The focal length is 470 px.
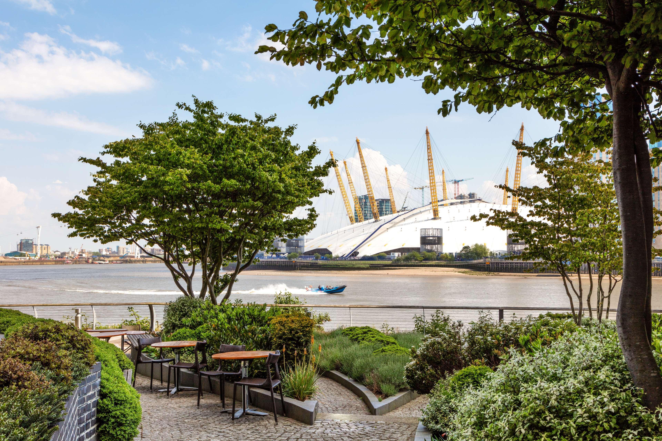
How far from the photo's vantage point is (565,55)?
13.7 ft

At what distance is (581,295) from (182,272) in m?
11.8

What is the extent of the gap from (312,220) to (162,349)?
746 cm

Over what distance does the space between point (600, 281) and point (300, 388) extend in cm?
806

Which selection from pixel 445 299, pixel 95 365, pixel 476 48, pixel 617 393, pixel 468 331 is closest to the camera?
pixel 617 393

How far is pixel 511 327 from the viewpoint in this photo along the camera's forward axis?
7547mm

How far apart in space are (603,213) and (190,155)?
1018 centimetres

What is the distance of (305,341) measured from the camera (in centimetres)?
849

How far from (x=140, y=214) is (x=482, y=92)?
12.0 m

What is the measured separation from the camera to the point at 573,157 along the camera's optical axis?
10539 millimetres

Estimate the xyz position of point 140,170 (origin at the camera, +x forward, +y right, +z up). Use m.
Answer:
(12.62, -5.11, 1.35)

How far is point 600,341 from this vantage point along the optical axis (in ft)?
14.1

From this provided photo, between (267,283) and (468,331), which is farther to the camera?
(267,283)

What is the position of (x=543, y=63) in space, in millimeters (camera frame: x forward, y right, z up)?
(5430, 2453, 1817)

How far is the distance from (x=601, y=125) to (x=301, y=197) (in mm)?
9596

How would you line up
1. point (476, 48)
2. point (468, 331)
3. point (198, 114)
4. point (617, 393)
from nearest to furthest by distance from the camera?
point (617, 393), point (476, 48), point (468, 331), point (198, 114)

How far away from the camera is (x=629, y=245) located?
3523mm

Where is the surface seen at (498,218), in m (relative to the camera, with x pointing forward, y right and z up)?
(12.22, 4.35, 0.04)

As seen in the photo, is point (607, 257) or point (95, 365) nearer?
point (95, 365)

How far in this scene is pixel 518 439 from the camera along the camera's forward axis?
10.7 ft

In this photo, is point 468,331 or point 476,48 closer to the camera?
point 476,48

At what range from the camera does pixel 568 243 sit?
1095 cm

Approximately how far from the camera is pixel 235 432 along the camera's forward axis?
6059 mm
